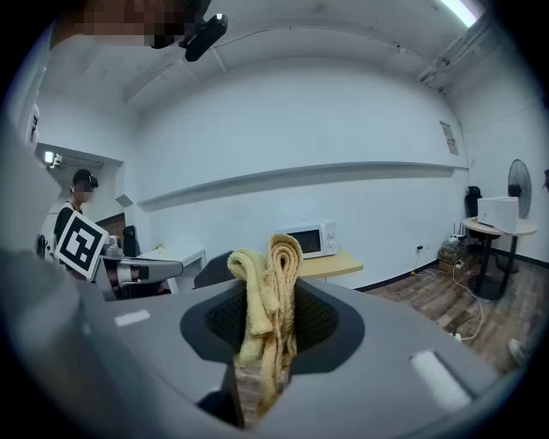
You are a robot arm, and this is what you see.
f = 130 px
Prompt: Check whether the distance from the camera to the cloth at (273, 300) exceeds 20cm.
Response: No.

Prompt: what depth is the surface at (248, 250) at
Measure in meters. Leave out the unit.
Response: 0.099

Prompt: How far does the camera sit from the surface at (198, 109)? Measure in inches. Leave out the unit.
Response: 47.6

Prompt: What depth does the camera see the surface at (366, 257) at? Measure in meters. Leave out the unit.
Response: 1.268

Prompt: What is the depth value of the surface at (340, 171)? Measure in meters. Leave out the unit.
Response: 1.252

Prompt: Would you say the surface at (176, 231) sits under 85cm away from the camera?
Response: No.

